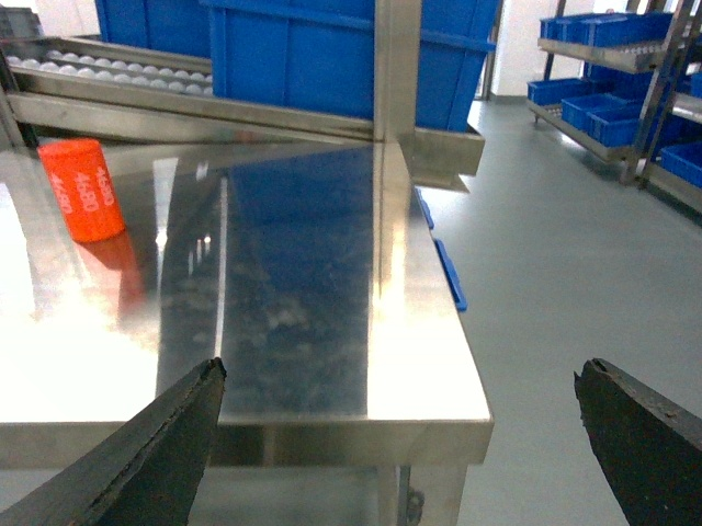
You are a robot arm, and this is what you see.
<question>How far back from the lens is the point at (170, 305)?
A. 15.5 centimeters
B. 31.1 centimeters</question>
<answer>B</answer>
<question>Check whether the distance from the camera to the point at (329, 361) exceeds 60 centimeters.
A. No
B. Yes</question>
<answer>A</answer>
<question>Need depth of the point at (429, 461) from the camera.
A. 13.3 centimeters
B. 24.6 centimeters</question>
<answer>B</answer>
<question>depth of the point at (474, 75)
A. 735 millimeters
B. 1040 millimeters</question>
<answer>A</answer>
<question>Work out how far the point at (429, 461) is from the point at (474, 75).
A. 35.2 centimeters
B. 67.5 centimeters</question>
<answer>B</answer>
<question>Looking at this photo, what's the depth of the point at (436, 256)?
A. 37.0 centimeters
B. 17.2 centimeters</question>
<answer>A</answer>
